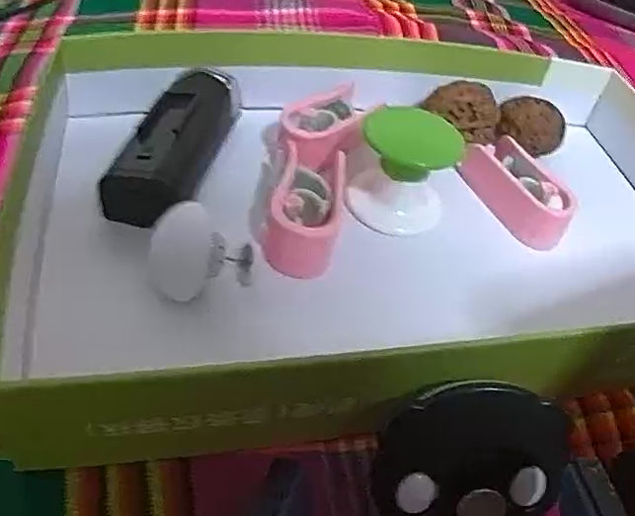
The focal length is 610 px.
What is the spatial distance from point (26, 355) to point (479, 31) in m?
0.304

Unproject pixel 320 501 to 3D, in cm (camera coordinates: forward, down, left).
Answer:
(13.3, 5.6, 0.1)

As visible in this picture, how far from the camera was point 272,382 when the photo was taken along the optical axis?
0.388 feet

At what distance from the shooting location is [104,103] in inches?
8.60

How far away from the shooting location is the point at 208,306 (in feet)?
0.549

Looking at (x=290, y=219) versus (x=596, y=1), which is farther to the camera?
(x=596, y=1)

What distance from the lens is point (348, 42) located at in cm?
22.4

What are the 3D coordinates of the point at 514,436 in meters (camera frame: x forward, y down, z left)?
(0.121, 0.038, -0.042)

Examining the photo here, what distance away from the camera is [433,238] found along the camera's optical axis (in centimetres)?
20.0

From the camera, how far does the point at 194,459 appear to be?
13.6 centimetres

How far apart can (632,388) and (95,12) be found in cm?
30.3

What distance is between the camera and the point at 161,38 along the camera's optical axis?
0.680 feet

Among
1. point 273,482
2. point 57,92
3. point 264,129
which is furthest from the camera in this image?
point 264,129

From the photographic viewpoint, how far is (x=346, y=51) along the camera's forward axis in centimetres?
22.7

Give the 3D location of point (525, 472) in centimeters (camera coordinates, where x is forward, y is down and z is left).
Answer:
(12.3, 4.7, -4.5)

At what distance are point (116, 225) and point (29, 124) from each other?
43mm

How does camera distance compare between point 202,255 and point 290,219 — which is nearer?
point 202,255

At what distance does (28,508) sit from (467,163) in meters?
0.183

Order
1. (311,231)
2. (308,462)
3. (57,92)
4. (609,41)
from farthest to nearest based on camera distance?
(609,41) → (57,92) → (311,231) → (308,462)

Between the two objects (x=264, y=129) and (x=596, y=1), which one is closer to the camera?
(x=264, y=129)

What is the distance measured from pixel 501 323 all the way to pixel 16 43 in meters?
0.259

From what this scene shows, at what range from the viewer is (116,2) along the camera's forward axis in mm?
301

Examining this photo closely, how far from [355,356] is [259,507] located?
3.6cm
